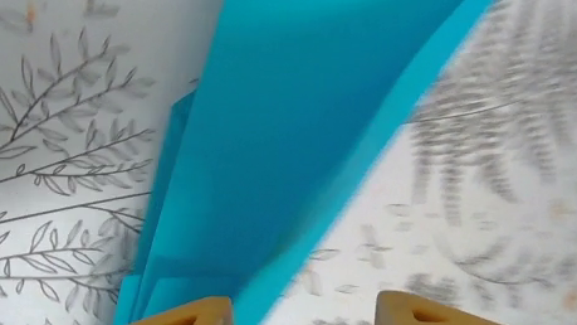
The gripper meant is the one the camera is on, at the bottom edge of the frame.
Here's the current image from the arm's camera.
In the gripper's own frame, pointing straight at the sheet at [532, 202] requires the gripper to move down.
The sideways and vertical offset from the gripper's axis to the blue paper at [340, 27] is 12 millimetres right and 35 millimetres up.
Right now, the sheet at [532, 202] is 191 millimetres from the gripper tips.
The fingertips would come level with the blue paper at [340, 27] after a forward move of 85 millimetres.
